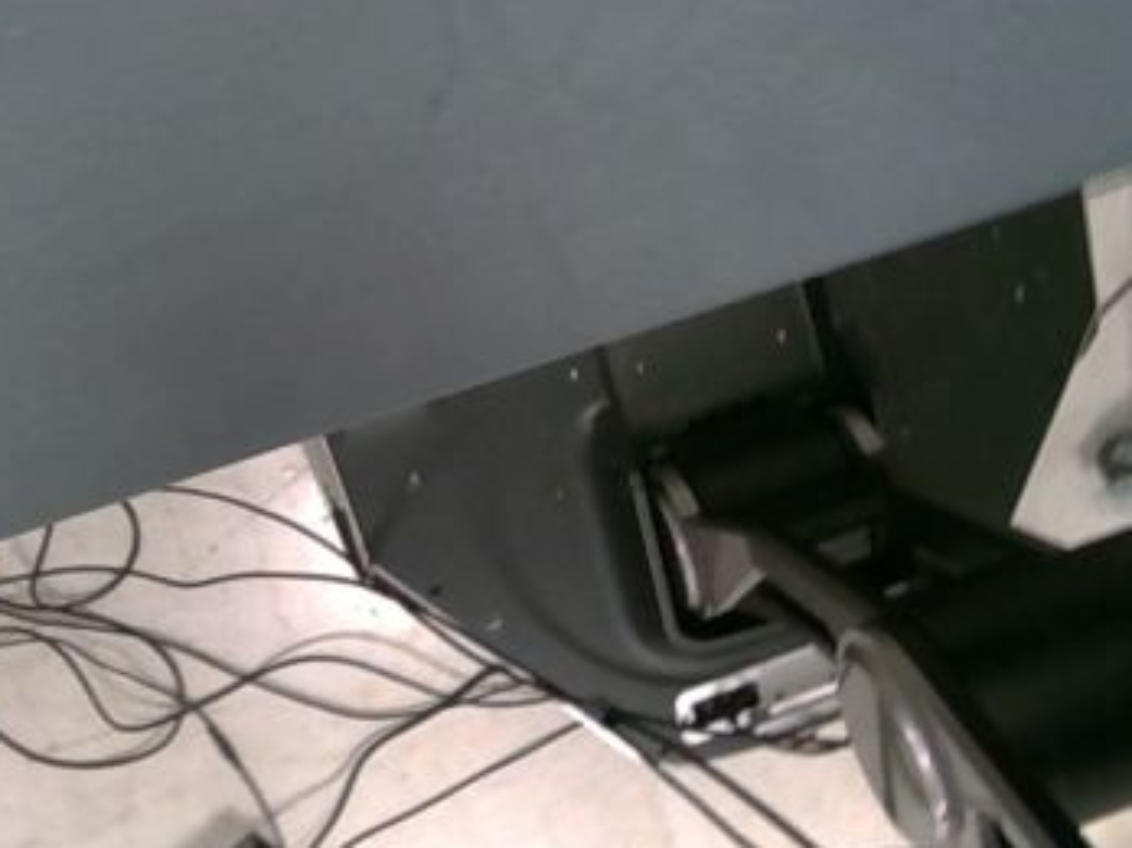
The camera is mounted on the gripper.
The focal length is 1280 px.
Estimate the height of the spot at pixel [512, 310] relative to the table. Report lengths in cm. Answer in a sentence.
Measured up from the table, the spot at pixel [512, 310] is at 0.0 centimeters.
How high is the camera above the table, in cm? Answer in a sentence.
The camera is 28.0 centimeters above the table.
